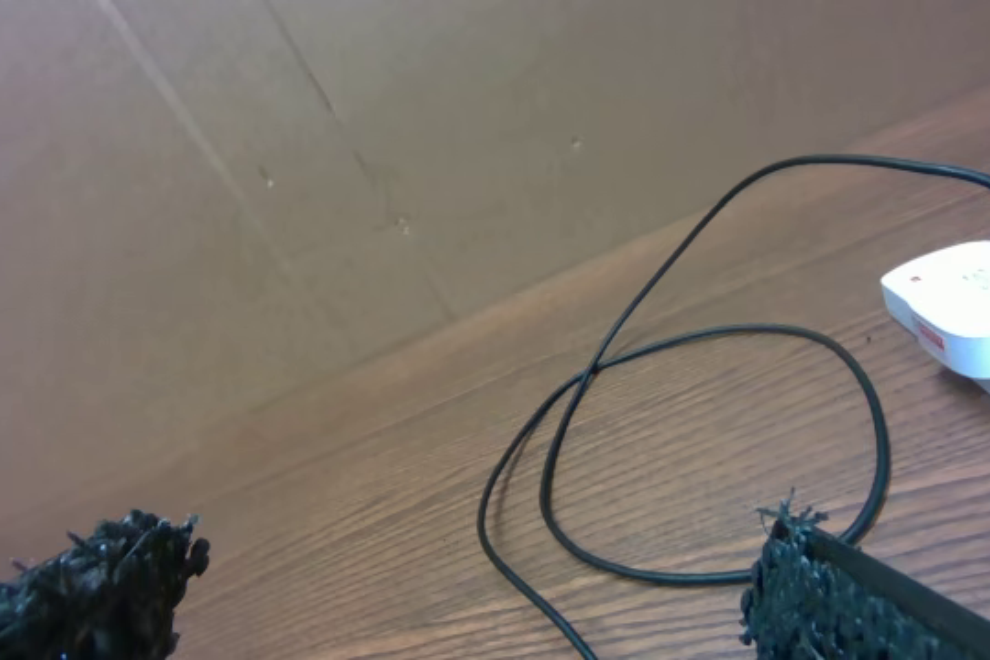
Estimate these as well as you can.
The power strip is positioned to the gripper's right.
The depth of the power strip is 9.9 inches.
